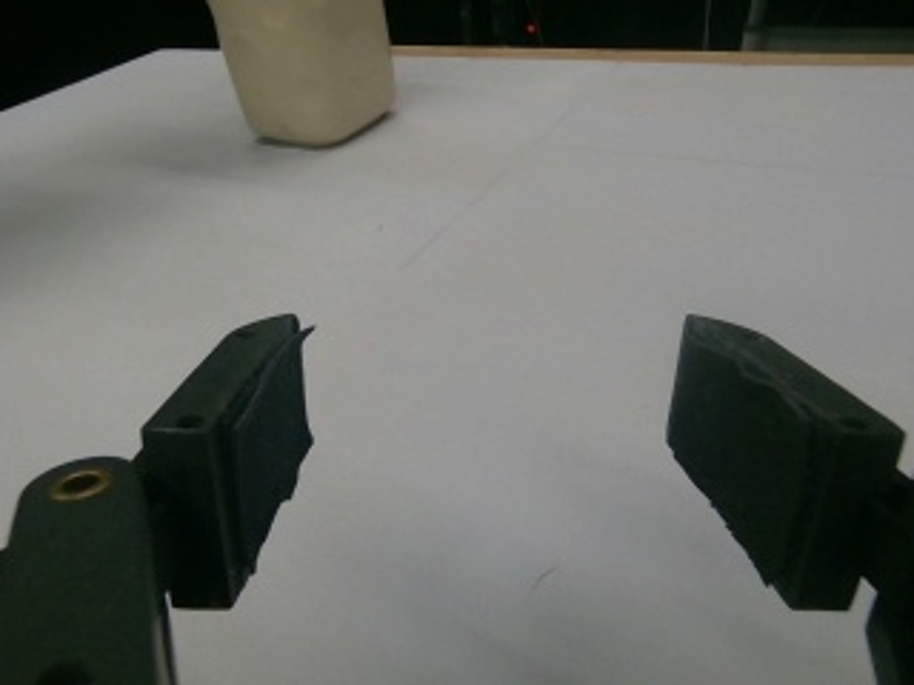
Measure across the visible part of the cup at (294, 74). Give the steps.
Real size ≈ 9.7 cm
Edges: (229, 74), (392, 74)
Apparent size = 392 - 229 = 163 px
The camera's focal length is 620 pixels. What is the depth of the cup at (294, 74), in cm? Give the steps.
Depth = focal length × real size / apparent size = 620 × 9.7 / 163 = 36.9 cm
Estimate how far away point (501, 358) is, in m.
0.207
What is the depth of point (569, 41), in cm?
173.5
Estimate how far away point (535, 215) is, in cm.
27.8
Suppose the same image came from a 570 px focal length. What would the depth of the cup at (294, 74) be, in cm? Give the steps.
Depth = focal length × real size / apparent size = 570 × 9.7 / 163 = 33.9 cm
